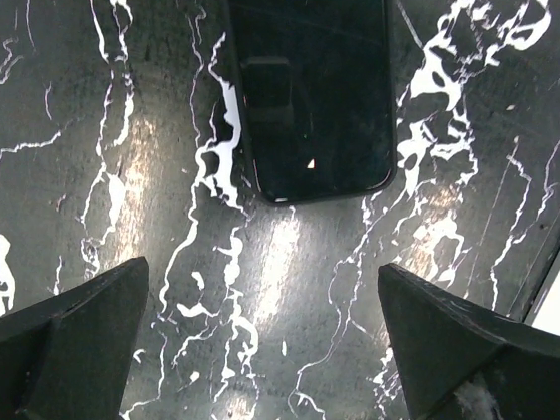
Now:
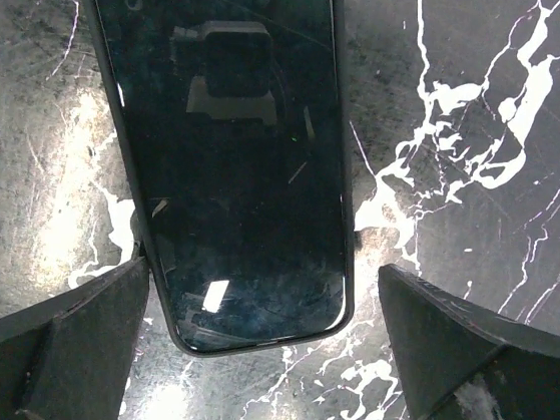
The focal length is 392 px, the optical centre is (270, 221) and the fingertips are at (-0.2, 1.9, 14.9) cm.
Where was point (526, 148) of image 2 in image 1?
[550, 9]
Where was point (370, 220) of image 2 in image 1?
[422, 86]
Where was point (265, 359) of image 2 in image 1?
[349, 220]
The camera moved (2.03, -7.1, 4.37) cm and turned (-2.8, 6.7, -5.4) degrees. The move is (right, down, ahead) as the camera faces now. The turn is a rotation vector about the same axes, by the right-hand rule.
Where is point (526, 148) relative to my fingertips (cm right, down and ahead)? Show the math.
Match in image 1: (550, 9)
Lens distortion: small
Corrected for the turn = (550, 9) rotated by (2.8, -6.7, 5.4) degrees = (510, 25)
Disparity in y = 25 - 148 = -123 px
Pixels from centre = 25 - 221 = -196 px
Depth = (focal length * move down - pixels from centre * move ahead) / disparity = (392 * (-7.1) - (-196) * 4.37) / (-123) = (-2783.2 - (-856.52)) / (-123) = -1926.68 / (-123) = 15.7 cm
Right of the camera = (x - centre x) * depth / focal length = (526 - 270) * 15.7 / 392 = 10.3 cm
Down from the camera = (y - centre y) * depth / focal length = (148 - 221) * 15.7 / 392 = -2.9 cm
From the fingertips = (right, down, depth) - fingertips = (10.3, -2.9, 15.7) - (-0.2, 1.9, 14.9) = (10.5, -4.8, 0.8) cm
Between the fingers? no
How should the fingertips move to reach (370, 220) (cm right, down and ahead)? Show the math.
Match in image 1: (422, 86)
Lens distortion: small
Corrected for the turn = (422, 86) rotated by (2.8, -6.7, 5.4) degrees = (386, 83)
Disparity in y = 83 - 220 = -137 px
Pixels from centre = 83 - 221 = -138 px
Depth = (focal length * move down - pixels from centre * move ahead) / disparity = (392 * (-7.1) - (-138) * 4.37) / (-137) = (-2783.2 - (-603.06)) / (-137) = -2180.14 / (-137) = 15.9 cm
Right of the camera = (x - centre x) * depth / focal length = (370 - 270) * 15.9 / 392 = 4.1 cm
Down from the camera = (y - centre y) * depth / focal length = (220 - 221) * 15.9 / 392 = 0.0 cm
From the fingertips = (right, down, depth) - fingertips = (4.1, 0.0, 15.9) - (-0.2, 1.9, 14.9) = (4.3, -1.9, 1.0) cm
Between the fingers? no
